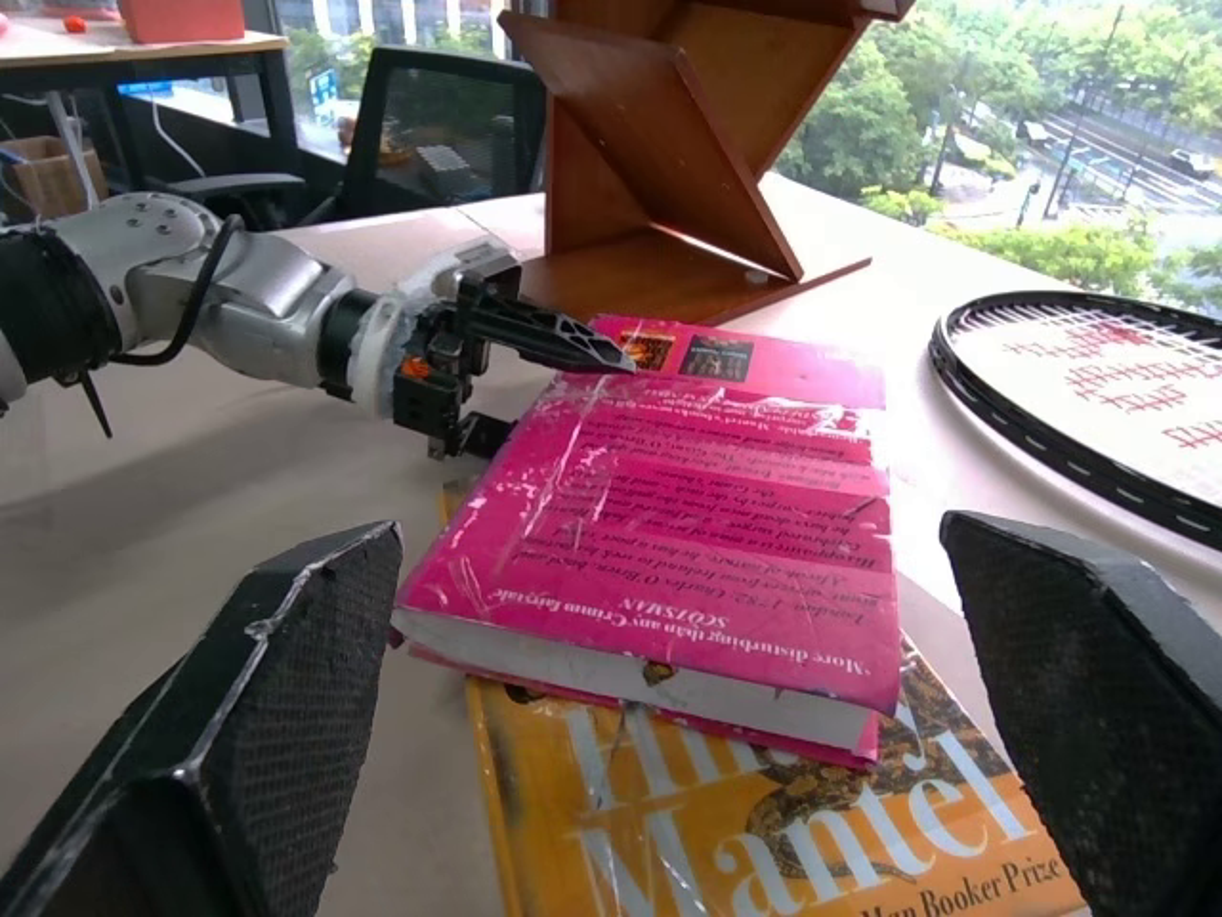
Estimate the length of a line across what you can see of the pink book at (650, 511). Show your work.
True span ≈ 15.0 cm
Opposite edges: (487, 473), (893, 568)
Apparent span = √((893 - 487)² + (568 - 473)²) = 417 px
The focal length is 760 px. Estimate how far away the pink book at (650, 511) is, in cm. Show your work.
Depth = focal length · true span / apparent span = 760 · 15.0 / 417 = 27.3 cm
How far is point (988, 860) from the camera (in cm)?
20.1
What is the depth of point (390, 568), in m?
0.098
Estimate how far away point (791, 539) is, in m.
0.261
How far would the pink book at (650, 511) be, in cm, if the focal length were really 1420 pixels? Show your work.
Depth = focal length · true span / apparent span = 1420 · 15.0 / 417 = 51.1 cm
